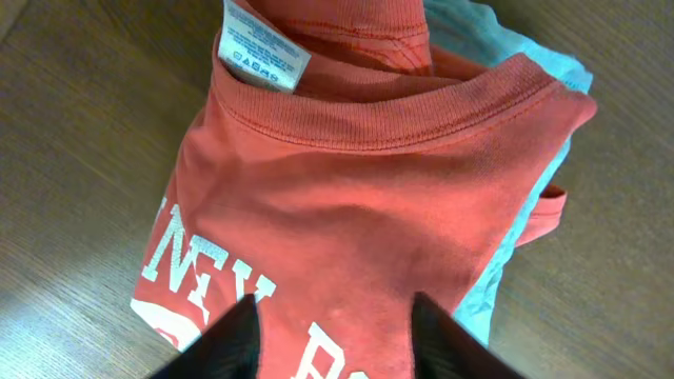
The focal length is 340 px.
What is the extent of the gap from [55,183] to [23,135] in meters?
0.04

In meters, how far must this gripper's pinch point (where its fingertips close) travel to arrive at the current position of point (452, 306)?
0.09

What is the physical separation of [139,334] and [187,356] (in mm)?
266

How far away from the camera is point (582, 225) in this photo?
0.27 meters

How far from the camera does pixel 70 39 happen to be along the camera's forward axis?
258mm

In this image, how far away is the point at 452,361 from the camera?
6.3cm

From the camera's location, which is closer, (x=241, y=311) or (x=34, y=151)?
(x=241, y=311)

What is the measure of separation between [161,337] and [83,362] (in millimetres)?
67

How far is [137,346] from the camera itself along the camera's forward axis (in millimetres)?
275

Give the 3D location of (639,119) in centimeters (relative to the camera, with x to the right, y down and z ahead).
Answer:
(24.0, -5.6, 27.0)

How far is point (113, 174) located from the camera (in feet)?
0.87

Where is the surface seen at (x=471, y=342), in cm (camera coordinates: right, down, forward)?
(2.6, 2.9, 6.6)

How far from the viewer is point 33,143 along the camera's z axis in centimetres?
26.3

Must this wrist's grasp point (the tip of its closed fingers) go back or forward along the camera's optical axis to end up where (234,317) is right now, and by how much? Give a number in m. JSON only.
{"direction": "back", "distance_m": 0.018}

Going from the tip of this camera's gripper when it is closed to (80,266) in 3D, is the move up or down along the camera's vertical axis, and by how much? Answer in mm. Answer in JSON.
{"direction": "down", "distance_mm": 28}

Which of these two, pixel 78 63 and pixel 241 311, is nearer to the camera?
pixel 241 311

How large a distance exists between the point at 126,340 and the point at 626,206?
419 millimetres

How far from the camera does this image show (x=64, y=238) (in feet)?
0.88

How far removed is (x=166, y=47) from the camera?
260 mm

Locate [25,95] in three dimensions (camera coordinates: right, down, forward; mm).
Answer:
(-240, -73, 260)

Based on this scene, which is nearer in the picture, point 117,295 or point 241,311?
point 241,311

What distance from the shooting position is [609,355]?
281 mm

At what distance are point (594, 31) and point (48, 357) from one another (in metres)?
0.51

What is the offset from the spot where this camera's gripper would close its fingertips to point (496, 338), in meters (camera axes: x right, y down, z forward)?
(0.131, 0.088, 0.183)

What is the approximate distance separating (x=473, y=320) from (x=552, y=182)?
12.9 cm
